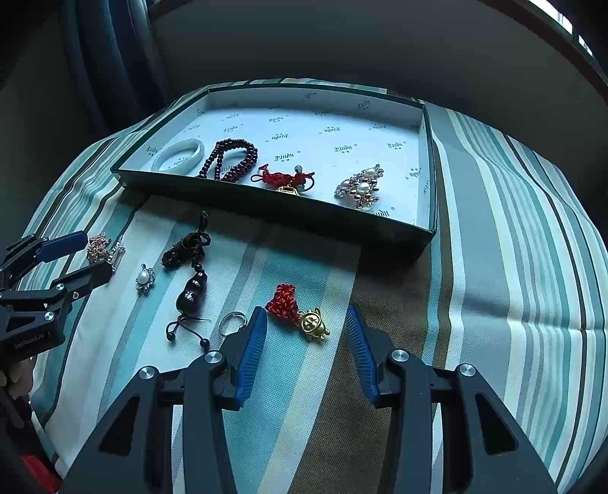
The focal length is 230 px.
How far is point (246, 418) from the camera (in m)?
0.103
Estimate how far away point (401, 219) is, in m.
0.166
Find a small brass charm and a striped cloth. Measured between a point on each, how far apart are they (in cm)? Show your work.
Small brass charm: pixel (311, 323), depth ≈ 12.7 cm
Striped cloth: pixel (300, 436), depth ≈ 9.7 cm
Difference in the image plane ≈ 6.0 cm
Depth difference = 12.7 − 9.7 = 3.0 cm
Total distance = √(difference in the image plane² + depth difference²) = √(6.0² + 3.0²) = 6.7 cm
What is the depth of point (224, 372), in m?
0.072
